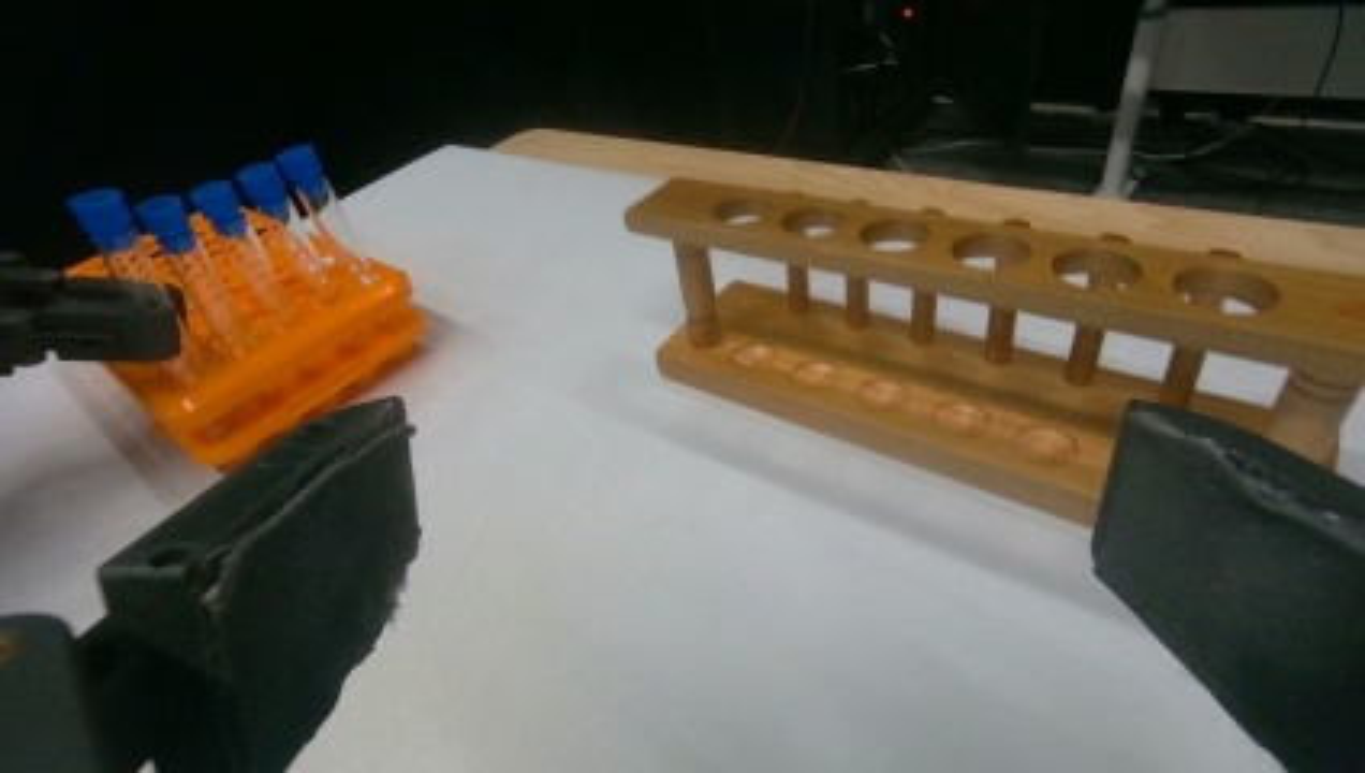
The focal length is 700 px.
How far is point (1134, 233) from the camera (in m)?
0.393
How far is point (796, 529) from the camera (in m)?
0.250
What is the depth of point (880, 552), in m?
0.237
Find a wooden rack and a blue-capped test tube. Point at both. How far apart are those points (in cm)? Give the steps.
Wooden rack: at (993, 410), depth ≈ 25.9 cm
Blue-capped test tube: at (162, 214), depth ≈ 27.2 cm
Gap in the image plane ≈ 32.8 cm
Depth gap = 27.2 − 25.9 = 1.3 cm
Straight-line distance = √(gap in the image plane² + depth gap²) = √(32.8² + 1.3²) = 32.8 cm
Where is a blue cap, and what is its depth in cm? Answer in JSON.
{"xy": [101, 210], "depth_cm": 27.3}
